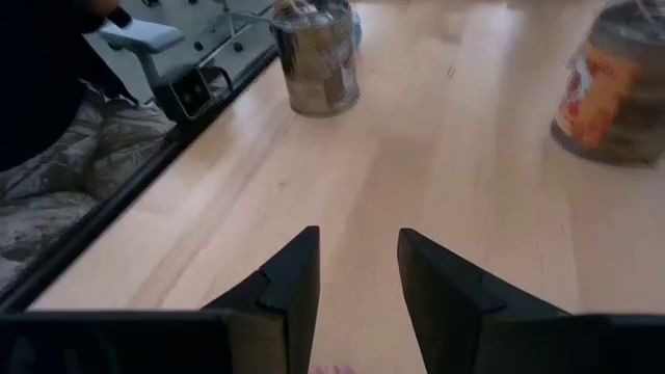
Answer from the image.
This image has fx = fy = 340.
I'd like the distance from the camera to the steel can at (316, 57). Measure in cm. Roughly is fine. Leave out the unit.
30
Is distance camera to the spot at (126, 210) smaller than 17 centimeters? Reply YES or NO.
NO
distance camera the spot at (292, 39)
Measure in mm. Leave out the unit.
290
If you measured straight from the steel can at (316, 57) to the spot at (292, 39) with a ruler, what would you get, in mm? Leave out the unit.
25
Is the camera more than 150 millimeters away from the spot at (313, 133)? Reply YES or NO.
YES
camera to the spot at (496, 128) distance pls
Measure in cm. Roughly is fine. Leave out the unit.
29
